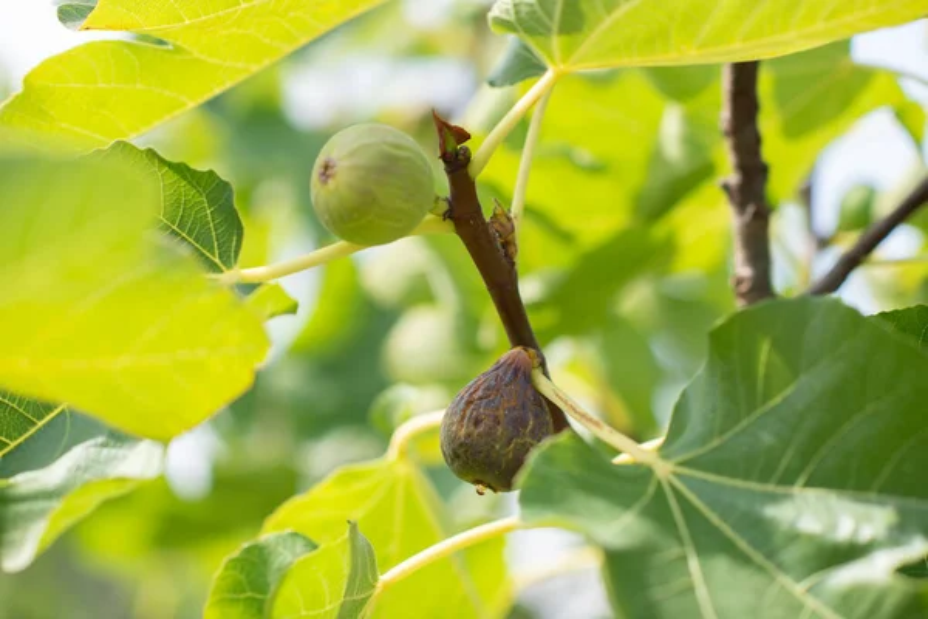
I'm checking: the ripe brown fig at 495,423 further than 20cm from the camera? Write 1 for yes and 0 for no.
1
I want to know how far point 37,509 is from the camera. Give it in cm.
54.5cm, roughly.
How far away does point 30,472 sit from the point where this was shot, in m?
I'd estimate 0.556m.
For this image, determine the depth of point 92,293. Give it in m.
Point 92,293 sits about 0.419m away.
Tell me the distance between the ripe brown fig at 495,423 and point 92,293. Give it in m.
approx 0.140m
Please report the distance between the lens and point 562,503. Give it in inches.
Close to 18.5in.
